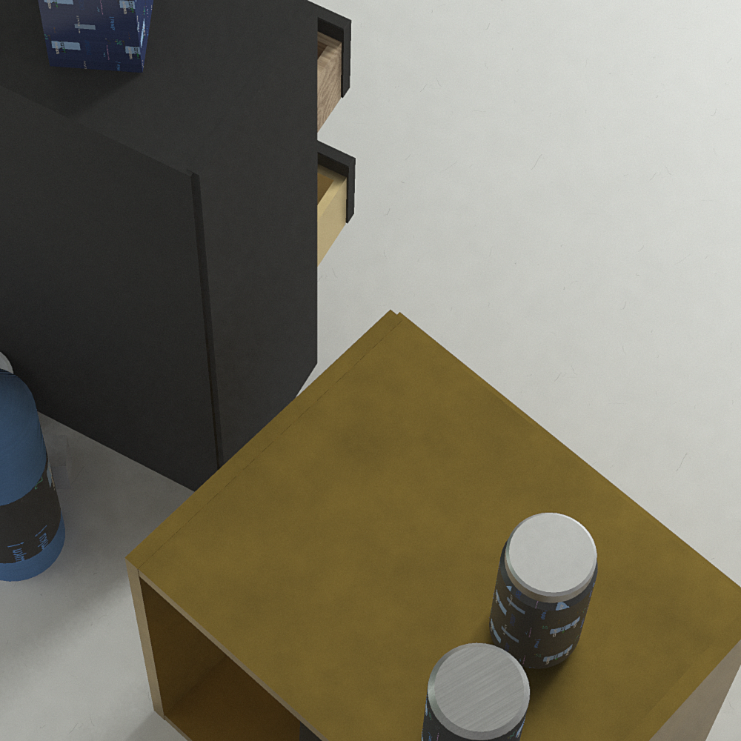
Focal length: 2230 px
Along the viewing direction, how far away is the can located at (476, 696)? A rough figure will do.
5 feet
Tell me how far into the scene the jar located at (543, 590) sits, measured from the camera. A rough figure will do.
5 feet
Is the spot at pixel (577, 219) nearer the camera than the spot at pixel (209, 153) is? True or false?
false
